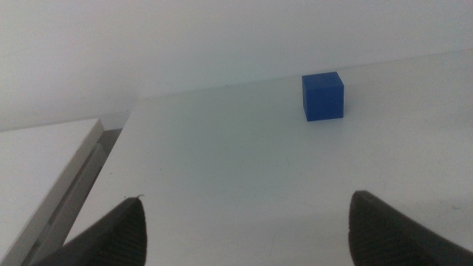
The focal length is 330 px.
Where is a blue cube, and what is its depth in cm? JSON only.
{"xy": [322, 85], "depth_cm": 44.5}
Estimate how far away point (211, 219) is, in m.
0.349
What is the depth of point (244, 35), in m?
0.578
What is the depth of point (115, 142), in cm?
56.3
